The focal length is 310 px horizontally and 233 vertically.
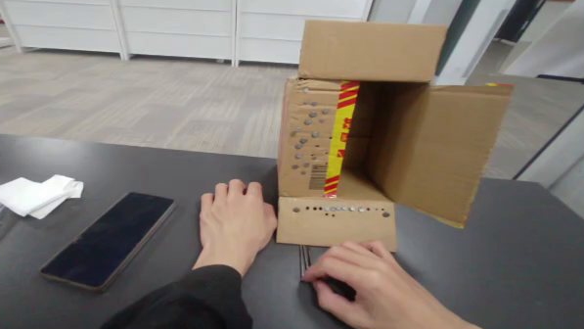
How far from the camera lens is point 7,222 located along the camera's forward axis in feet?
1.213

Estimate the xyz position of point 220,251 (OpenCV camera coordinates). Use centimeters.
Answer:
(-7.8, 12.2, 33.1)

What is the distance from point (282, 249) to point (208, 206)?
116 mm

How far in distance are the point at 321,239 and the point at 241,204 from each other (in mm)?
115

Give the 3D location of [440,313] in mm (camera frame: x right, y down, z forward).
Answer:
(123, 167, 297)

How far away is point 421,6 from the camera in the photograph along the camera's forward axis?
8.471 ft

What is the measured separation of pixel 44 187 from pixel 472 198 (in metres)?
0.547

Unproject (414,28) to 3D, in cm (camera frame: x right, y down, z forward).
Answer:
(12.3, -18.4, 31.8)

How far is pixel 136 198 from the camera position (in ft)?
1.378

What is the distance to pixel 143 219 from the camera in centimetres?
38.7

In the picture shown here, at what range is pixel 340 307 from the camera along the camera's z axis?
31.2cm

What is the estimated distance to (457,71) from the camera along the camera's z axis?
10.786 feet

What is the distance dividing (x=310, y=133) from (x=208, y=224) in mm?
192

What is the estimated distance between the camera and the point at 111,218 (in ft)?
1.268

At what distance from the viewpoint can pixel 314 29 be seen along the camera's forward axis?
0.312 m

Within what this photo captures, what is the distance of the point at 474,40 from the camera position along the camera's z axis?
3.181 m
